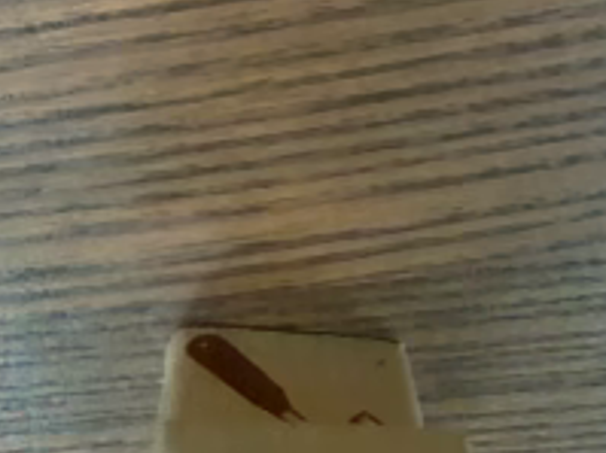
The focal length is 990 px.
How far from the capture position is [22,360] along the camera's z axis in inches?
4.94

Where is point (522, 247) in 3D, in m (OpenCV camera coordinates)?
(0.026, 0.003, 0.120)

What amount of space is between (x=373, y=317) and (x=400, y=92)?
3.0 cm

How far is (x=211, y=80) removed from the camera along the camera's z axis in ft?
0.36

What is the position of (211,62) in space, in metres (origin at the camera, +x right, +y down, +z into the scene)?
(-0.010, -0.018, 0.108)

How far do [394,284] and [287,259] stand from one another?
1.4cm

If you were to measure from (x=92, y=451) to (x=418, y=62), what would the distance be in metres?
0.07

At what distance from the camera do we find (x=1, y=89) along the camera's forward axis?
109 millimetres

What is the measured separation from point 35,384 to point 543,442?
68 millimetres

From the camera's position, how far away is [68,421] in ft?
0.43

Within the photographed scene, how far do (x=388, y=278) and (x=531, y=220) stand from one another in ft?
0.06

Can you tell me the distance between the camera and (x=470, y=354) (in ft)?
0.42

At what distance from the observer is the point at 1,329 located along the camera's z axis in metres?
0.12

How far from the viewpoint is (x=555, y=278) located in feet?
0.40

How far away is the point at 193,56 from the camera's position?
10.8 cm

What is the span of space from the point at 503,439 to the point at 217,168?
0.180 feet

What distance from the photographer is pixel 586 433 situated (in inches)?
5.25

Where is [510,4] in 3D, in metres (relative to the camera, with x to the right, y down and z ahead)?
(0.022, -0.023, 0.106)
